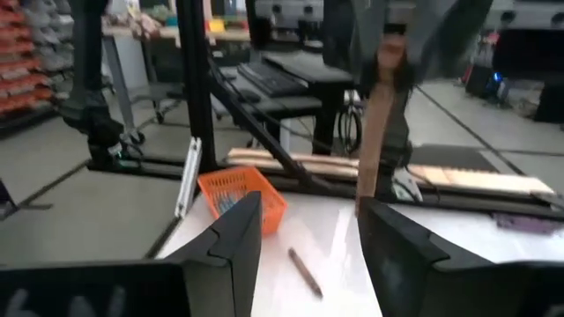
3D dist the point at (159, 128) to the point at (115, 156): 248.2 cm.
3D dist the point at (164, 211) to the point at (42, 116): 235.6 cm.
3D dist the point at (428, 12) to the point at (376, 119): 6.2 cm.
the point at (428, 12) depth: 12.9 cm.
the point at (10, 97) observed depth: 278.8 cm.
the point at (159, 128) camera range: 293.5 cm.
